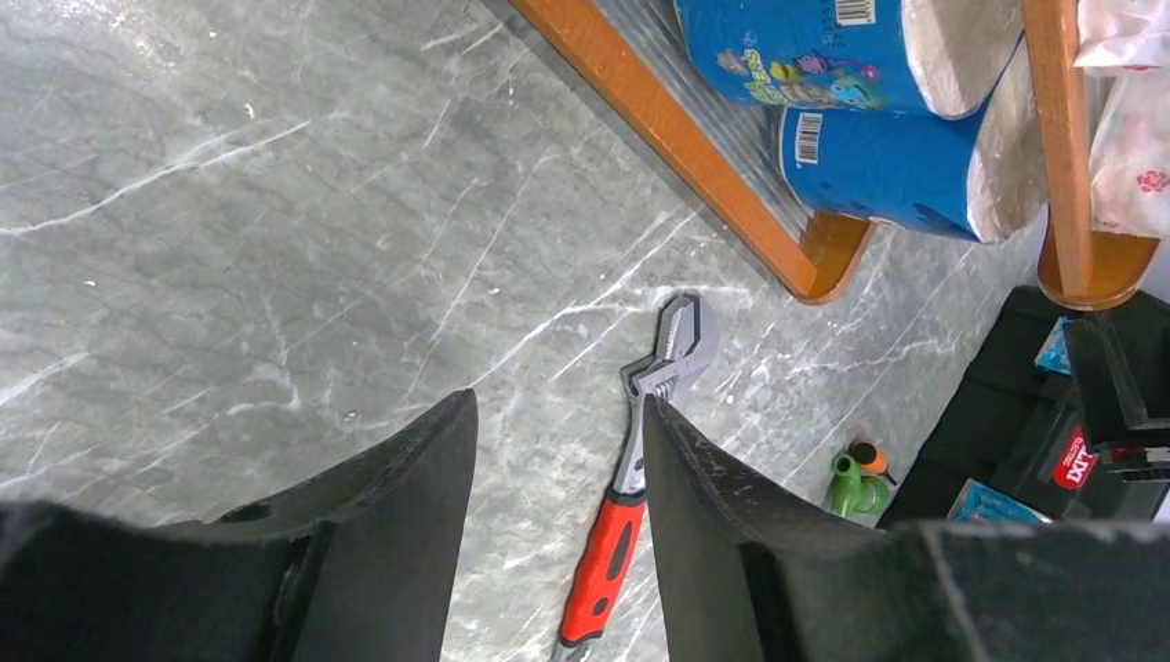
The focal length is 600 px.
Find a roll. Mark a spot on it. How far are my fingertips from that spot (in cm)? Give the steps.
Where the fingertips would meet: at (558, 404), depth ≈ 14.9 cm
Roll: at (904, 55), depth ≈ 19.8 cm
Forward = object depth - fingertip depth = 19.8 - 14.9 = 4.9 cm
Right of the fingertips ≈ 11.4 cm
Down from the fingertips ≈ -11.1 cm
Straight-line distance = sqrt(forward^2 + right^2 + down^2) = sqrt(4.9^2 + 11.4^2 + (-11.1)^2) = 16.6 cm
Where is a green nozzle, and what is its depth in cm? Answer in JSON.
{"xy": [858, 490], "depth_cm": 56.8}
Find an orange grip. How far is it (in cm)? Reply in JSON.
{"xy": [603, 566], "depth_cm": 36.2}
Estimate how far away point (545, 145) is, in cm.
25.8
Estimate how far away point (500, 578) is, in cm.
32.9
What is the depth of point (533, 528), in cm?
33.3
